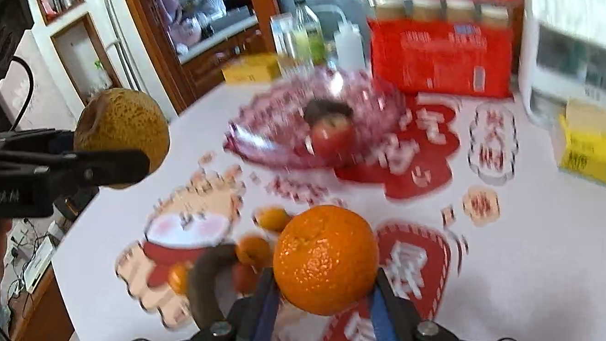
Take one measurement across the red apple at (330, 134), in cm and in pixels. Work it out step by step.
Real size: about 6.0 cm
Endpoints: (311, 140), (353, 129)
Size in the image = sqrt((353 - 311)^2 + (140 - 129)^2) = 43 px
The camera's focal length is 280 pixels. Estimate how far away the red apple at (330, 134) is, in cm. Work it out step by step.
Distance = focal length * real size / size in the image = 280 * 6.0 / 43 = 39.1 cm
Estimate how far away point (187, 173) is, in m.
0.482
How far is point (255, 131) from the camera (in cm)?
44.8
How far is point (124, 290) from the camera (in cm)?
32.8
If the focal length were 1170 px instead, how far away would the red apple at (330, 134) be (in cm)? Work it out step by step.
Distance = focal length * real size / size in the image = 1170 * 6.0 / 43 = 163.3 cm
